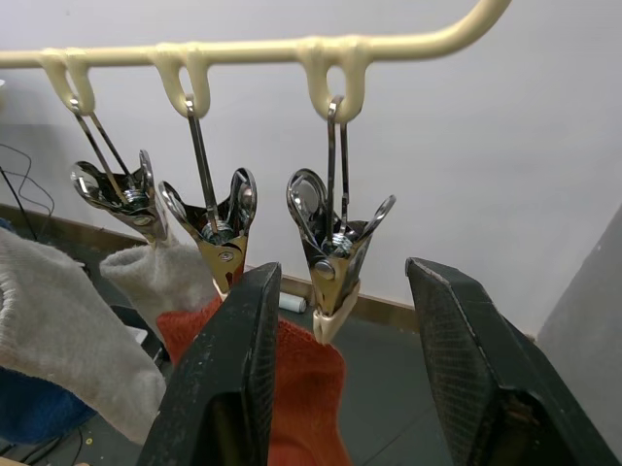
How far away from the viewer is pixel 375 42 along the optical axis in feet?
0.442

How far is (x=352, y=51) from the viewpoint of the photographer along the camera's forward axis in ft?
0.438

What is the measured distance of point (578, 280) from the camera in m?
0.811

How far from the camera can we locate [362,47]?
13.3cm

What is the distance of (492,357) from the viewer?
0.063 m

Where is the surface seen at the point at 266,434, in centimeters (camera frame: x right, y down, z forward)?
(-0.8, 3.8, 7.1)

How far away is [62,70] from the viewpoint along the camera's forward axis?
178 mm

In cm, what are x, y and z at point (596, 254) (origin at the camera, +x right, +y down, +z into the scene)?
(58.5, 5.0, 77.0)

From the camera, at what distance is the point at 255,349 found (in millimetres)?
67

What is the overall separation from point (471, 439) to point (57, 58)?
0.705 ft

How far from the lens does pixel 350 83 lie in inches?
5.73

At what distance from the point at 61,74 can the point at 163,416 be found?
186 mm

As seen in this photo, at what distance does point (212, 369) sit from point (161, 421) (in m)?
0.010

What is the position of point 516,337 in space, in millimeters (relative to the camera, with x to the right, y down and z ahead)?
(37, 19, 68)

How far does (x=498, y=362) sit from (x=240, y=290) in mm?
51

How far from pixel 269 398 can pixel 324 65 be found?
115 millimetres

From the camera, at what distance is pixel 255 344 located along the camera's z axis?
2.67 inches
